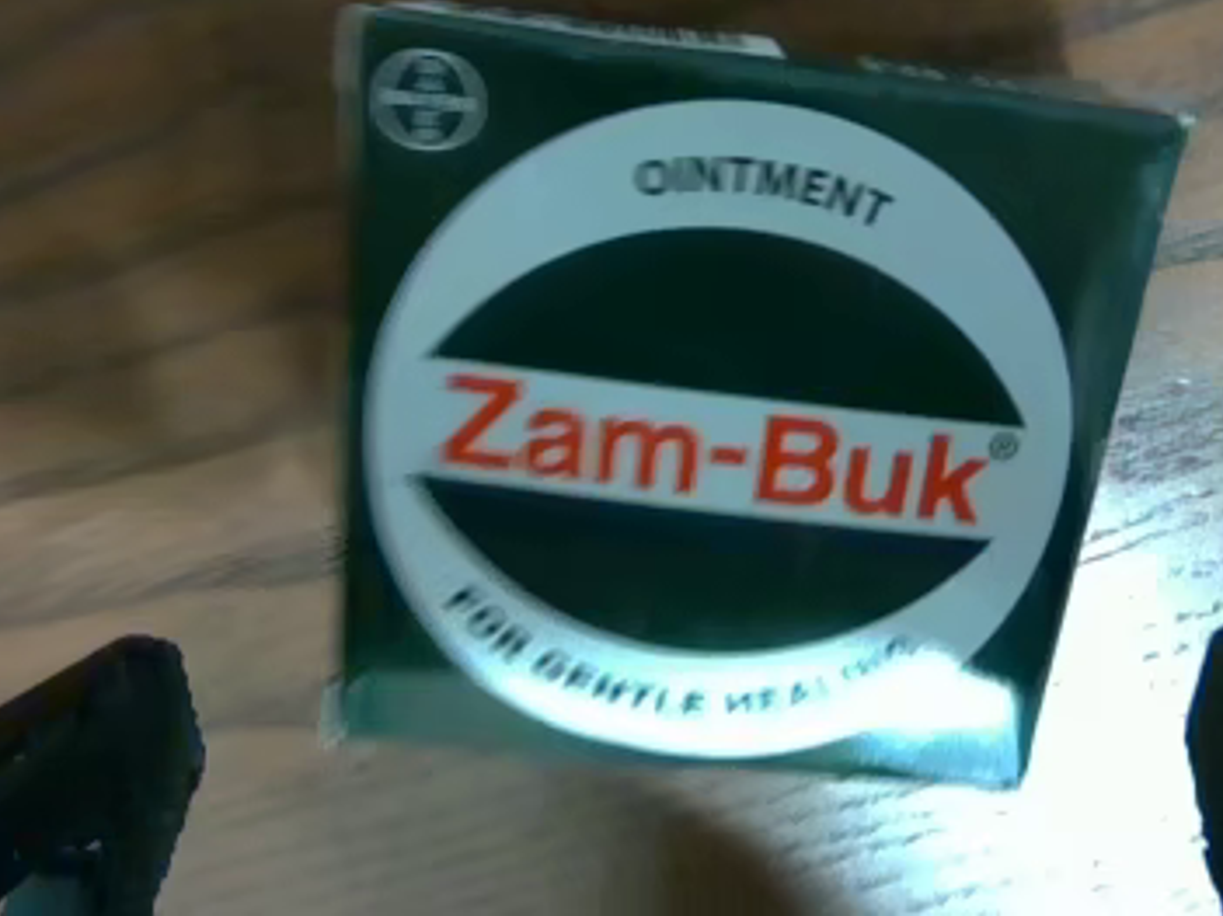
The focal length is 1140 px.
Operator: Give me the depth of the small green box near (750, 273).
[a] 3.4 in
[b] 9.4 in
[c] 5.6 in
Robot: [a]
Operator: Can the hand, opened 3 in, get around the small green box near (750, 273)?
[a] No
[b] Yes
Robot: [b]
